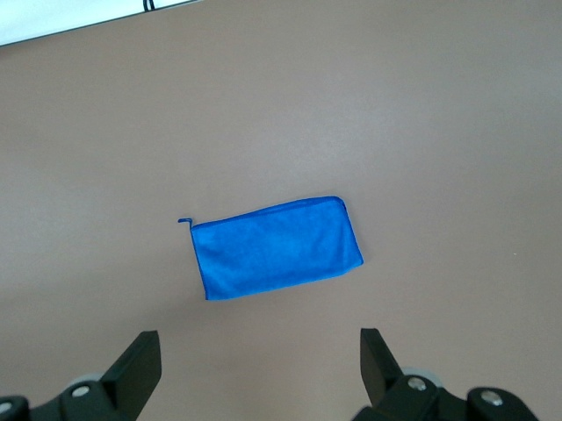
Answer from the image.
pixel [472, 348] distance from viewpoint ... 651 mm
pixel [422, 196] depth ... 628 mm
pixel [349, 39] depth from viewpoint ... 606 mm
